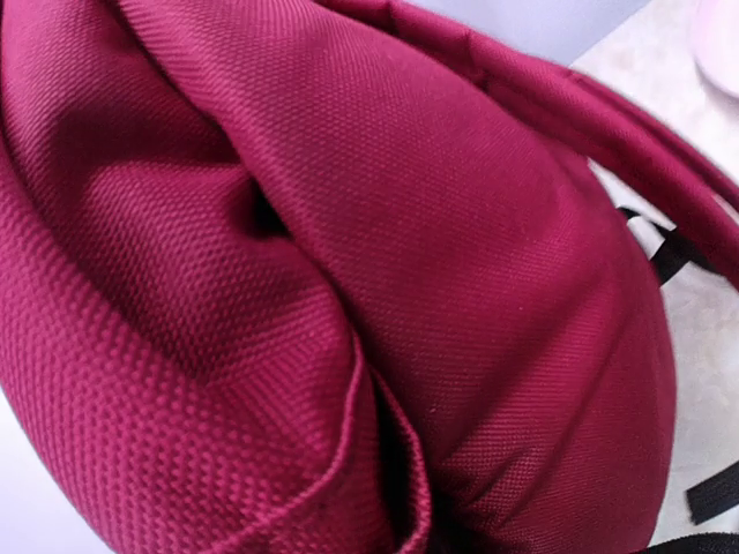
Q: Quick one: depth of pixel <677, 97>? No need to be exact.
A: Approx. 0.27 m.
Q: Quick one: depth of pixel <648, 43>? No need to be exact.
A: Approx. 0.32 m.
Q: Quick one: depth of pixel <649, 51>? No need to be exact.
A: Approx. 0.32 m.
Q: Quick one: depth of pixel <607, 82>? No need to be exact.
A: Approx. 0.38 m.
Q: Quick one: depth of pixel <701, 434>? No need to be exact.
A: Approx. 0.18 m.
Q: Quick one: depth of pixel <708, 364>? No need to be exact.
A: Approx. 0.20 m.
